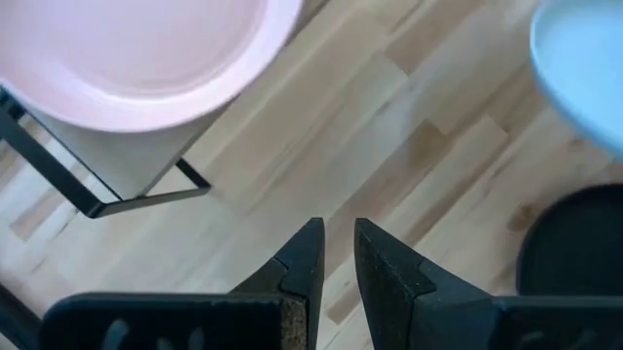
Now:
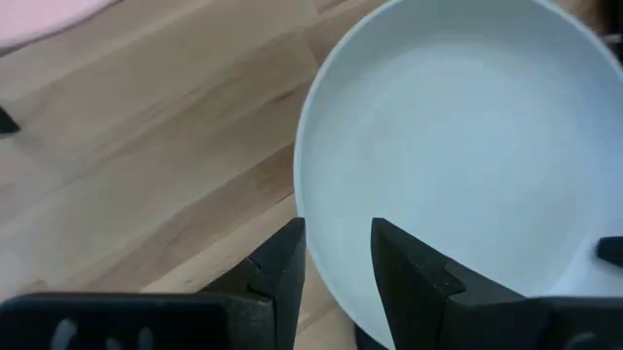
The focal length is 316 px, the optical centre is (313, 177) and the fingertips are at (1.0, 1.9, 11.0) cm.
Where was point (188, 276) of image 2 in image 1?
[346, 279]
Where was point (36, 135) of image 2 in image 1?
[220, 188]
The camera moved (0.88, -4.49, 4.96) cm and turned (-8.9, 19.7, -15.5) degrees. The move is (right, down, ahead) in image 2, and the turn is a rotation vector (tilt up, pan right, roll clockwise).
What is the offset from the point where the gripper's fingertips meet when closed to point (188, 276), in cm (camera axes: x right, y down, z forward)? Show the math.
Same point in image 1: (346, 279)
Lens distortion: small
Without the rotation = (346, 279) rotated by (8.9, -19.7, 15.5) degrees = (215, 220)
Shift in y = 220 - 276 = -56 px
Pixels from centre = 220 - 177 = 43 px
Depth = (focal length * move down - pixels from centre * move ahead) / shift = (316 * (-4.49) - 43 * 4.96) / (-56) = (-1418.84 - 213.28) / (-56) = -1632.12 / (-56) = 29.1 cm
Right of the camera = (x - centre x) * depth / focal length = (188 - 313) * 29.1 / 316 = -11.5 cm
Down from the camera = (y - centre y) * depth / focal length = (276 - 177) * 29.1 / 316 = 9.1 cm
Offset = (right, down, depth) - fingertips = (-11.5, 9.1, 29.1) - (1.0, 1.9, 11.0) = (-12.5, 7.2, 18.1) cm
Between the fingers? no
